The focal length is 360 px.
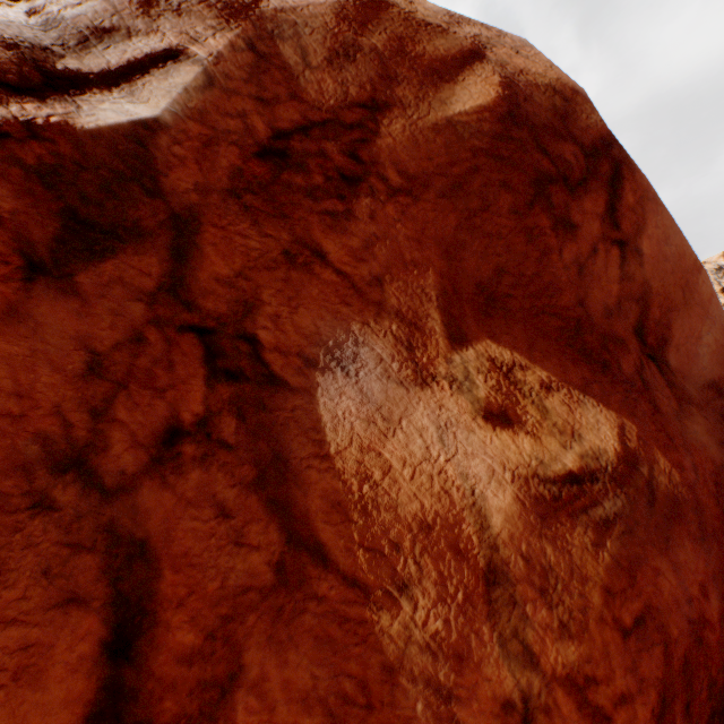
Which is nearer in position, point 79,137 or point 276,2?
point 79,137

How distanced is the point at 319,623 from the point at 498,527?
57.4 inches

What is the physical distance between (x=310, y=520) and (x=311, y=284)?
193 cm

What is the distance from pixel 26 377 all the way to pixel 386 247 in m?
2.92

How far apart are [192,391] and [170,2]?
4.25 m

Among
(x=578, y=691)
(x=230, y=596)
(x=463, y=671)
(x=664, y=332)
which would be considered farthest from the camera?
(x=664, y=332)

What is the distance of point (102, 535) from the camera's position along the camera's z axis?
75.0 inches

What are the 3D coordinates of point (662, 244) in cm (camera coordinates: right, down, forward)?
(411, -160, 495)

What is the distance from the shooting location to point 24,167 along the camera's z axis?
93.1 inches

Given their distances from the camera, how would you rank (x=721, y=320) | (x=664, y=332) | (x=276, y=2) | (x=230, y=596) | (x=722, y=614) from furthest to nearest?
(x=721, y=320), (x=664, y=332), (x=276, y=2), (x=722, y=614), (x=230, y=596)

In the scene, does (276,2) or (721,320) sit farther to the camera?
(721,320)

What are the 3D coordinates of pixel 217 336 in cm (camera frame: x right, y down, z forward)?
(-110, -19, 276)

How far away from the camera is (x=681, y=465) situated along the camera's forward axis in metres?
3.90

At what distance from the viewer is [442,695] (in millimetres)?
2352

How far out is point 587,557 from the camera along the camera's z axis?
117 inches

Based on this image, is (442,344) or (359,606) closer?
(359,606)

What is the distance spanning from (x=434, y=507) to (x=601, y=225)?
4088 millimetres

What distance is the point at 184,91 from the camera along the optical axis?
3.26m

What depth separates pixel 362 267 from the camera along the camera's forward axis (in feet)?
11.4

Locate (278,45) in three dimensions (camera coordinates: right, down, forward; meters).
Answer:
(-0.89, -3.38, 3.87)

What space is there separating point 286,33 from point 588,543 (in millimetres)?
5813

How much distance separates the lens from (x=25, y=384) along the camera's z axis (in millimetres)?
2012

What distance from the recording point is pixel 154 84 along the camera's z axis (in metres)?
3.26
